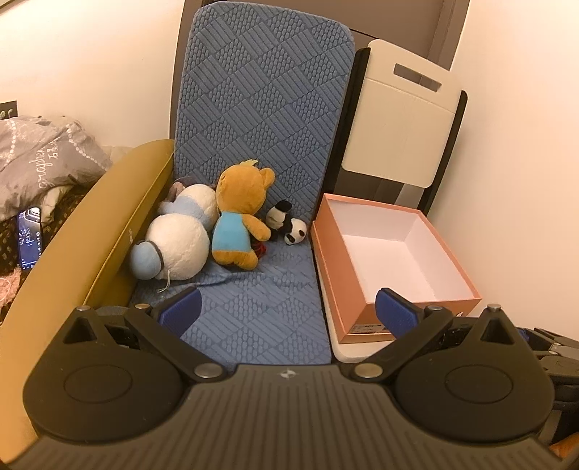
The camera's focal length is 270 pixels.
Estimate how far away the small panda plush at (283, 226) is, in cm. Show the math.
Real span ≈ 10.5 cm
Endpoints: (271, 208), (296, 243)
Apparent span = √((296 − 271)² + (243 − 208)²) = 43 px
Distance = focal length × real span / apparent span = 270 × 10.5 / 43 = 65.9 cm
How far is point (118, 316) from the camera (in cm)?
8.3
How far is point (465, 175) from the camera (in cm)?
71.7
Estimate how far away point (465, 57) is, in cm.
66.5
